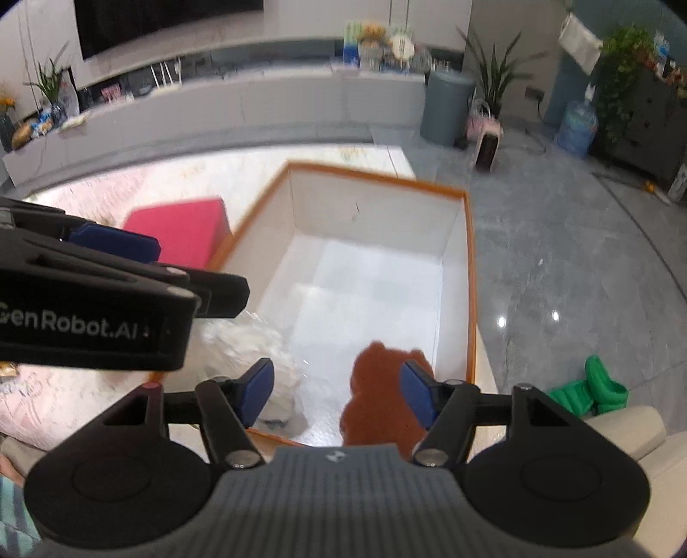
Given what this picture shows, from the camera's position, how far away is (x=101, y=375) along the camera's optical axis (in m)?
0.284

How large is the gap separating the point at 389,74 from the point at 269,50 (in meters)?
0.667

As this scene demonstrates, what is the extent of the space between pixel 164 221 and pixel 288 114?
1.460m

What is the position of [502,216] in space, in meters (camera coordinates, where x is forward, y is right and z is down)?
(1.110, 0.627, -0.294)

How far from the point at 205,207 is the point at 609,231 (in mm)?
1675

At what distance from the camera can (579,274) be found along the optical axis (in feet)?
3.077

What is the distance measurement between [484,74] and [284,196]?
5.648 ft

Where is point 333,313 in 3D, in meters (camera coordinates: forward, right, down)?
(0.336, -0.007, 0.023)

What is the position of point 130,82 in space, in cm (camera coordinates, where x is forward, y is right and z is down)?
(128.7, -123.2, -123.7)

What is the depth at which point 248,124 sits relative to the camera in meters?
1.474

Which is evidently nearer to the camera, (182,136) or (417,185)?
(417,185)

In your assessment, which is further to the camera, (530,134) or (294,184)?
(530,134)

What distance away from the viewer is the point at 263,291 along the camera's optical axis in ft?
1.131

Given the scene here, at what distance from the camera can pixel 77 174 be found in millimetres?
1366

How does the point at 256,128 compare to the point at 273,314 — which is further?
the point at 256,128

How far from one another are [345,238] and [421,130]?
4.590ft

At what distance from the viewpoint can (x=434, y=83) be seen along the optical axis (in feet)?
4.019

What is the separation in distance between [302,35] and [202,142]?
78.3 centimetres

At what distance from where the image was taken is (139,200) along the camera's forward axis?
0.478 metres

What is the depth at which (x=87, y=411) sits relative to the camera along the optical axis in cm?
25.5

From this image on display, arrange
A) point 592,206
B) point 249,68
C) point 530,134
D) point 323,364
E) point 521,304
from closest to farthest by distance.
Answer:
point 323,364 → point 521,304 → point 592,206 → point 249,68 → point 530,134

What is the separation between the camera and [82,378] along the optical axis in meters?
0.278

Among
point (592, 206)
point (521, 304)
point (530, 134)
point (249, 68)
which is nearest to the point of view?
point (521, 304)
